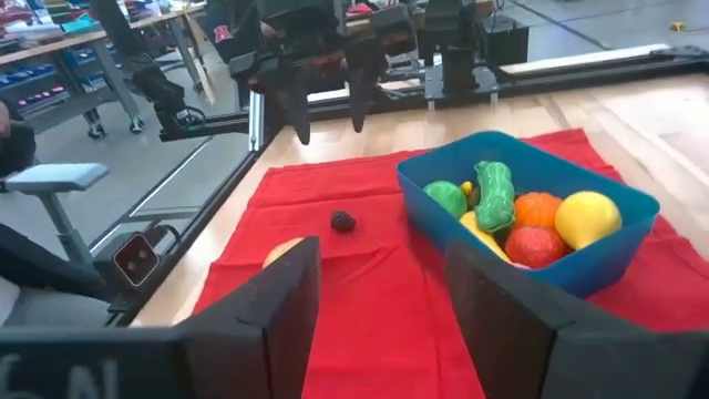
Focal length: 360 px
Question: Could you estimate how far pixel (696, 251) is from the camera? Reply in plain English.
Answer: The estimated depth of pixel (696, 251) from the camera is 28.4 cm.

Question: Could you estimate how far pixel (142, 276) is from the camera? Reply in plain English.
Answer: The estimated depth of pixel (142, 276) from the camera is 37.1 cm.

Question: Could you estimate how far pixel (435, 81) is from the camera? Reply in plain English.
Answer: The estimated depth of pixel (435, 81) from the camera is 69.3 cm.

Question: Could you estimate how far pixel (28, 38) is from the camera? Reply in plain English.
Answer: The estimated depth of pixel (28, 38) from the camera is 316.2 cm.

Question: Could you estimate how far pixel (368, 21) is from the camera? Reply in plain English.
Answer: The estimated depth of pixel (368, 21) from the camera is 33.4 cm.

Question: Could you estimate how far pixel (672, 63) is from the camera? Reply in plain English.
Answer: The estimated depth of pixel (672, 63) from the camera is 57.6 cm.

